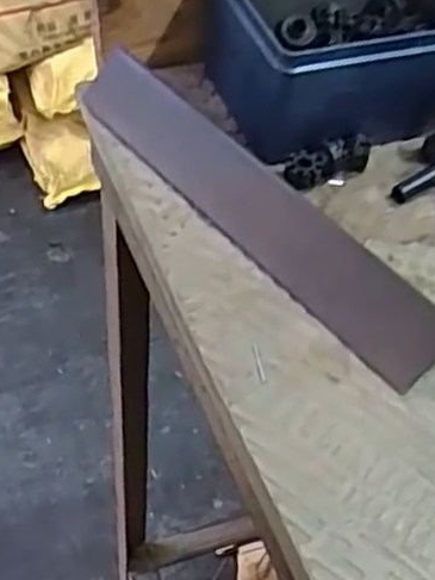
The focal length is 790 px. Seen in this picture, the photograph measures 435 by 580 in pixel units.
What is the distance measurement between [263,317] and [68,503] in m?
0.896

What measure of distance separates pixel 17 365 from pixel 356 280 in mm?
1064

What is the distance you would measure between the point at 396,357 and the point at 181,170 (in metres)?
0.147

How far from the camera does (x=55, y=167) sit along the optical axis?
5.240 ft

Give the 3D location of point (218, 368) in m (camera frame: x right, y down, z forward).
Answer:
(0.000, 0.034, 0.334)

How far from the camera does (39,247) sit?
1534 millimetres

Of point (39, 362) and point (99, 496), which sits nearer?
point (99, 496)

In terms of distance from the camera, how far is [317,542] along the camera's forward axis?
284 millimetres

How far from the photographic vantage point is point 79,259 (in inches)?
59.69

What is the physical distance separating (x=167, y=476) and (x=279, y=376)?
0.913m

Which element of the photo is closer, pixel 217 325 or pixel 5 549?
pixel 217 325

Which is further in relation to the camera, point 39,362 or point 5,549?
point 39,362

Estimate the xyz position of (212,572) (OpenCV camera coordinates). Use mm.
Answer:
(-6, 404, 1095)

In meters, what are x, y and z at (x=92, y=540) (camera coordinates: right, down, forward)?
(-0.181, 0.362, 1.102)

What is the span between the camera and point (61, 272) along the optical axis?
1.503 metres

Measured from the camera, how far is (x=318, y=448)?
12.27 inches

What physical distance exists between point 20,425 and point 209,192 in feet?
3.065

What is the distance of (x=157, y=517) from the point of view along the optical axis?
1.177 metres

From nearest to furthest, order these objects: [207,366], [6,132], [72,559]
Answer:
[207,366], [72,559], [6,132]

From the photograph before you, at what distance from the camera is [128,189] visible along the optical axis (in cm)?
41.3

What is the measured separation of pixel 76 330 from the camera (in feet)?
4.496

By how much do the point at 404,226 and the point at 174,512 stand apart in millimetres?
872

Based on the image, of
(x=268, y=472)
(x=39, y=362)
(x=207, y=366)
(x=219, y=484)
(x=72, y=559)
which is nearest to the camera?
(x=268, y=472)
